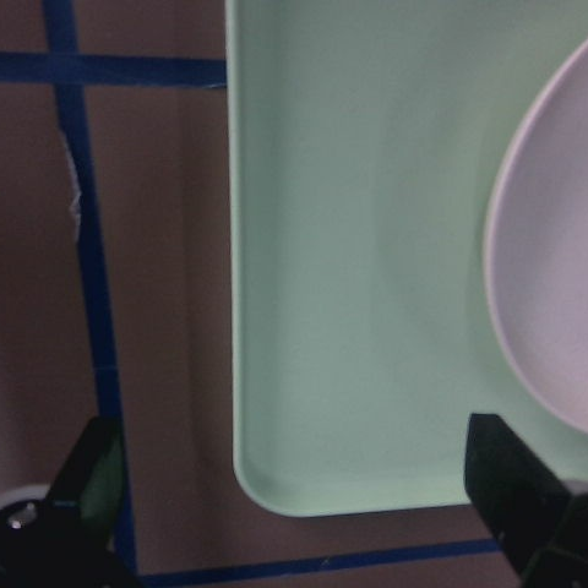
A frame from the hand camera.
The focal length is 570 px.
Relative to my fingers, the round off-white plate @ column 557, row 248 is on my right.
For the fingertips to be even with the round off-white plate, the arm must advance 0.097 meters.
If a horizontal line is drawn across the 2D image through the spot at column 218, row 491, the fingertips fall above it.
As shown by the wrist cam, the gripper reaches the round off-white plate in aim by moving up.
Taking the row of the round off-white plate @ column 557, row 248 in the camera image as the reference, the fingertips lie below it.
